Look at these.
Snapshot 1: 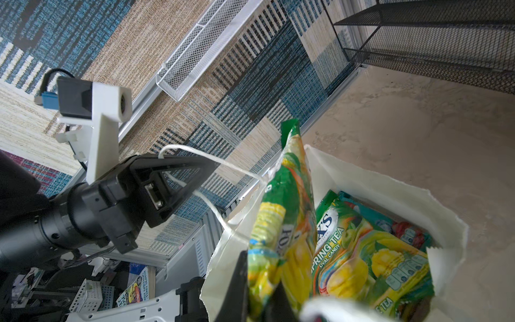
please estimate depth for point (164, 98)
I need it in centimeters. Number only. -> 47.0
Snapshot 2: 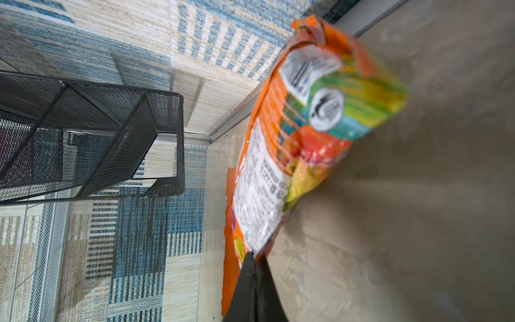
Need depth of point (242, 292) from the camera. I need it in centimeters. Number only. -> 6.7
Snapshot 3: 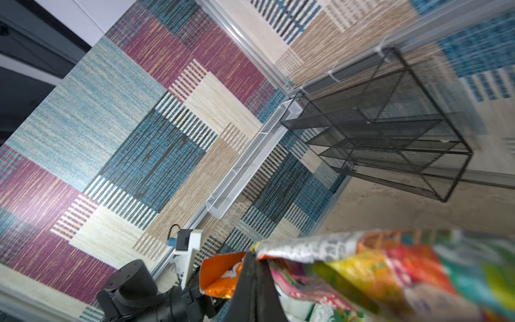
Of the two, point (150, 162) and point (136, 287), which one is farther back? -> point (150, 162)
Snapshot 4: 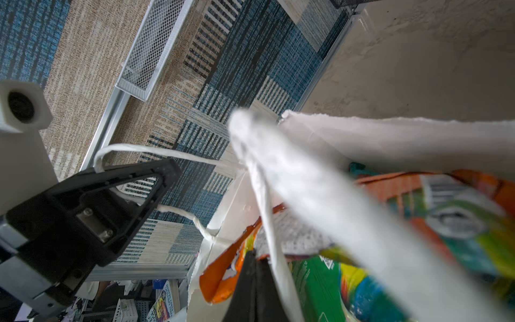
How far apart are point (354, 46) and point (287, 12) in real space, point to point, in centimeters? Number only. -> 19.0
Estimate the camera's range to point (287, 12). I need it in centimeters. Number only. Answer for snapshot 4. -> 47.3
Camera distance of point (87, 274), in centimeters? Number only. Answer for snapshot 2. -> 51.2
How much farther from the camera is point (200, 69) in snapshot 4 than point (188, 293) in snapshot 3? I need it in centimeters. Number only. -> 15.4
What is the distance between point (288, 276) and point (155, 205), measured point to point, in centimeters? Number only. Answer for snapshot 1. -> 15.5
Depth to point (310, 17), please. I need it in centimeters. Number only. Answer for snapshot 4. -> 50.6
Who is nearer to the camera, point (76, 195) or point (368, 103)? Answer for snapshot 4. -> point (76, 195)
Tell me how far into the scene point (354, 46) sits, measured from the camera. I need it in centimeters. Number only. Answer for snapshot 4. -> 44.7
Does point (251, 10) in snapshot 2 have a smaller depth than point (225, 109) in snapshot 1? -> yes
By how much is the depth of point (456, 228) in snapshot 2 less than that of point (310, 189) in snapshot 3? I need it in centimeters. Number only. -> 71.9
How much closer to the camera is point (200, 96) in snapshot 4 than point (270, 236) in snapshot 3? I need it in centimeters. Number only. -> 27.3
